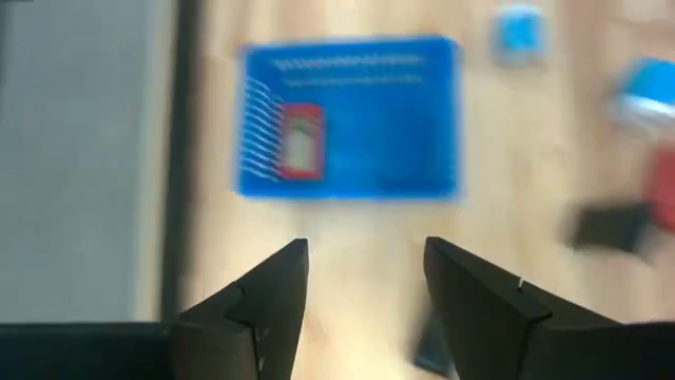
The point at [205, 26] closer than the point at [571, 149]?
Options: No | Yes
No
Estimate the real-world distance between the point at [571, 149] and the point at [131, 270].
Options: 37.7 centimetres | 19.0 centimetres
37.7 centimetres
Checking: how far is the point at [324, 231] from my camera right now?
Options: 28.1 centimetres | 14.5 centimetres
28.1 centimetres
the depth at the point at [420, 147]?
Options: 27.6 centimetres | 14.7 centimetres | 51.8 centimetres | 7.9 centimetres
27.6 centimetres
